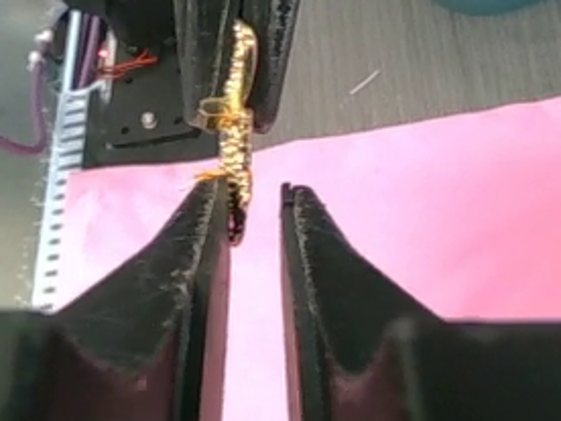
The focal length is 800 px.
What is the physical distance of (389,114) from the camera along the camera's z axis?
491 millimetres

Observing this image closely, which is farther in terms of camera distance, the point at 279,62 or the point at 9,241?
the point at 9,241

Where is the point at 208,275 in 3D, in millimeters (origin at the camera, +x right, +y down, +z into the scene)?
(-9, 8, 101)

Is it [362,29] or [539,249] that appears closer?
[539,249]

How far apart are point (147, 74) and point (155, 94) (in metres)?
0.019

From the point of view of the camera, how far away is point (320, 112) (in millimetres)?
508

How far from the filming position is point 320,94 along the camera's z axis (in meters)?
0.513

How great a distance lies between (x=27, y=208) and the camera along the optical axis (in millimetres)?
554

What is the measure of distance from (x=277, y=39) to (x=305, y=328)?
0.246 feet

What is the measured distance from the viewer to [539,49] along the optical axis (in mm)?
474

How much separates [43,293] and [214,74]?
1.334ft

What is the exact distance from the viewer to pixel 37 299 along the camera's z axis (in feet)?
1.710

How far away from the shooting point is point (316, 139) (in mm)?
500

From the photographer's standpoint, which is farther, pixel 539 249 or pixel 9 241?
pixel 9 241

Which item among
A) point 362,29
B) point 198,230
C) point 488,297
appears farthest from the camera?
point 362,29

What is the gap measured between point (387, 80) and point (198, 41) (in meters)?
0.370

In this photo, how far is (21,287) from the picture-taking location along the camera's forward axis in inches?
20.87

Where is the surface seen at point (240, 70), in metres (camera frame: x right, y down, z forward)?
(-0.007, -0.026, 0.145)

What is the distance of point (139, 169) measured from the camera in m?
0.529

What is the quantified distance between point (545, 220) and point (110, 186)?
0.273 metres

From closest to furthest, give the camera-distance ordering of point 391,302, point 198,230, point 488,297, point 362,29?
1. point 391,302
2. point 198,230
3. point 488,297
4. point 362,29

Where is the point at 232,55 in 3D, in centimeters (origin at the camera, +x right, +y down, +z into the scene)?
(-0.9, -2.9, 14.5)

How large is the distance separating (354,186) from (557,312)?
0.133m
